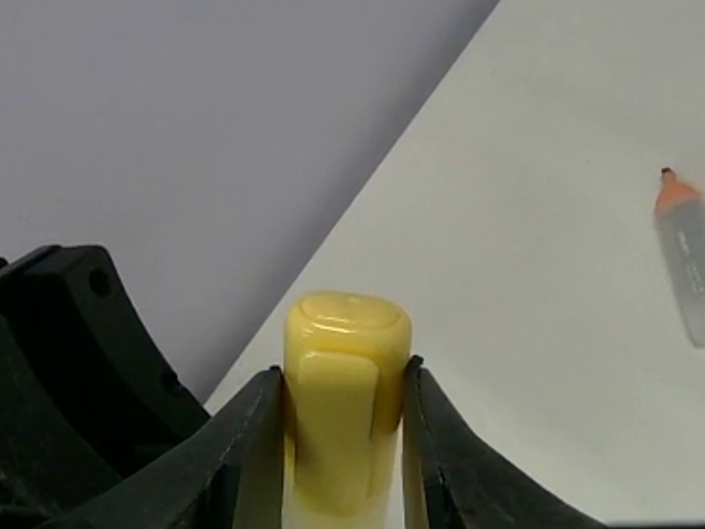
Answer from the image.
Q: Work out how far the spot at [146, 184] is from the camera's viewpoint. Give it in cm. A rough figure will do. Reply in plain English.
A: In camera coordinates, the spot at [146, 184] has a depth of 55 cm.
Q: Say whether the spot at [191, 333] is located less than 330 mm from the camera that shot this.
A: No.
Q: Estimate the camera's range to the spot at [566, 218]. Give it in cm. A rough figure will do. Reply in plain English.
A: Looking through the camera, the spot at [566, 218] is about 43 cm away.
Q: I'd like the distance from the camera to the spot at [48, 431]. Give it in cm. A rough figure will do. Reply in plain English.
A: The camera sees the spot at [48, 431] at a depth of 16 cm.
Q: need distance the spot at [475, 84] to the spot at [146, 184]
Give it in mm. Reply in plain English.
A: A straight line from the spot at [475, 84] to the spot at [146, 184] would be 252 mm long.
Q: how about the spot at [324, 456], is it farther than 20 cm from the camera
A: No.
